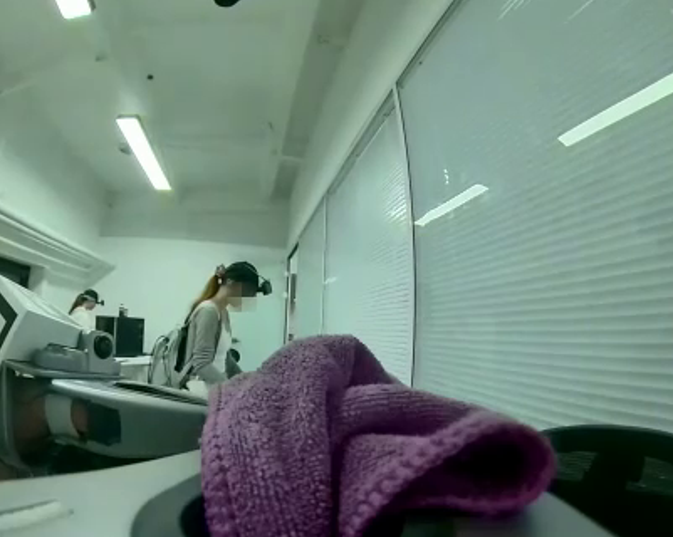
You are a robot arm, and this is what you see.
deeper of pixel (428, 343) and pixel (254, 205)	pixel (254, 205)
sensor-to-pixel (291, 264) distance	4.14m
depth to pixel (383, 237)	1.19m
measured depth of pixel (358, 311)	1.35m
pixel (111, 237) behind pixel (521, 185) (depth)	2.82m
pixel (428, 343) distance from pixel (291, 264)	3.52m
